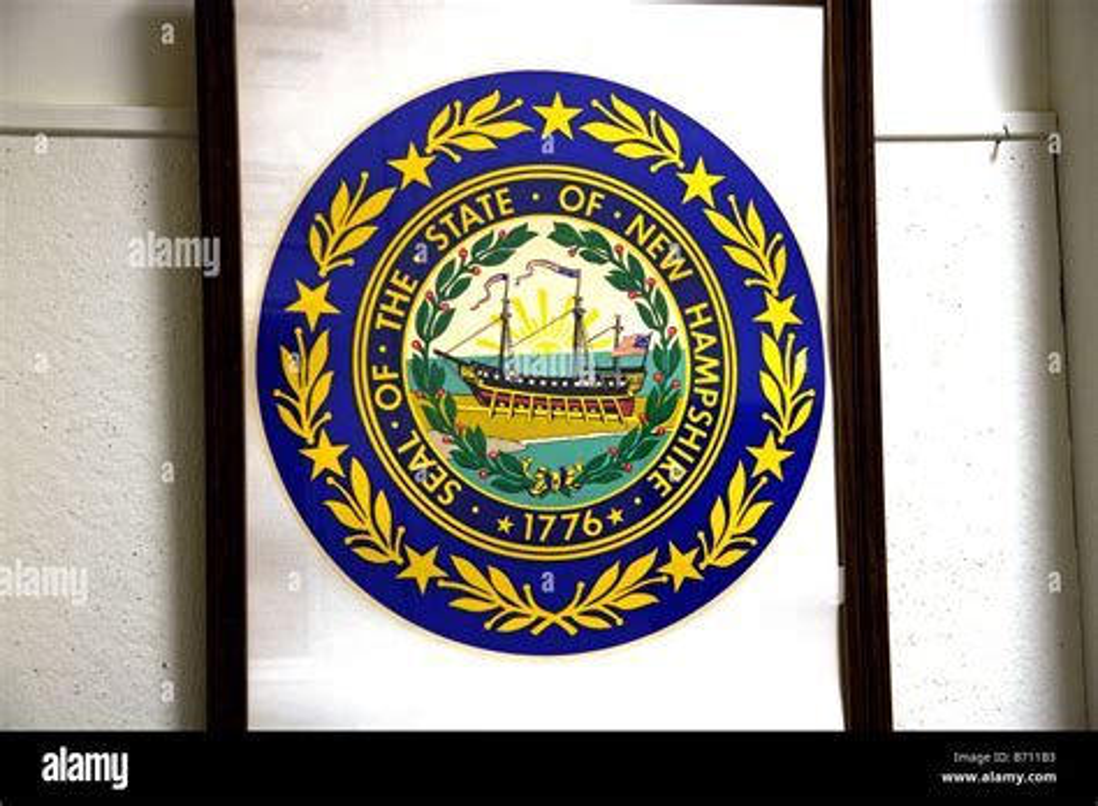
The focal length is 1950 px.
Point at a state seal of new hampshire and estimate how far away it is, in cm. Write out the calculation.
Position in the image: (538, 364)
Edge pixels: (459, 82), (621, 642)
Apparent size = sqrt((621 - 459)^2 + (642 - 82)^2) = 583 px
Physical size ≈ 45.0 cm
Depth = focal length * physical size / apparent size = 1950 * 45.0 / 583 = 150.5 cm
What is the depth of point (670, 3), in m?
1.520
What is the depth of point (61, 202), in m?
1.498
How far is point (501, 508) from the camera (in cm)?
149.2
